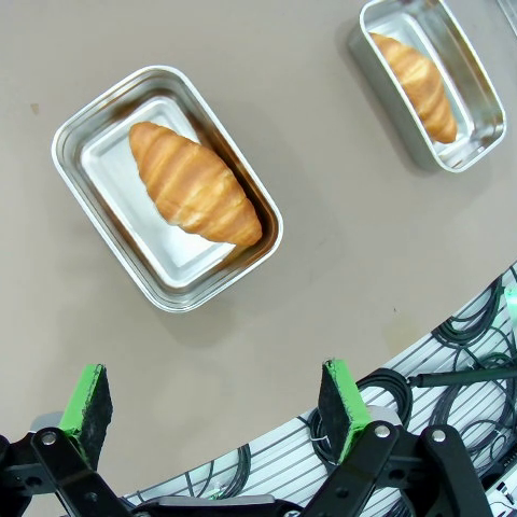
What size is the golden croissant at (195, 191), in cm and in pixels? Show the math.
Physical size ≈ 12.0 cm
Edges: (153, 124), (226, 241)
Apparent size = sqrt((226 - 153)^2 + (241 - 124)^2) = 138 px
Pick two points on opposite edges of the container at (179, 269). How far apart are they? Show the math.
Physical size ≈ 19.2 cm
Edges: (101, 94), (233, 282)
Apparent size = sqrt((233 - 101)^2 + (282 - 94)^2) = 230 px
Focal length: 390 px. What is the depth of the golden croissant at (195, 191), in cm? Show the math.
Depth = focal length * physical size / apparent size = 390 * 12.0 / 138 = 33.9 cm
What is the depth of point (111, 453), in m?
0.391
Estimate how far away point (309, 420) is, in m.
0.535
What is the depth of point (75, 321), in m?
0.368
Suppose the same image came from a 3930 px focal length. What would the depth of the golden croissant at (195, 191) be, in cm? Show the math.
Depth = focal length * physical size / apparent size = 3930 * 12.0 / 138 = 341.7 cm
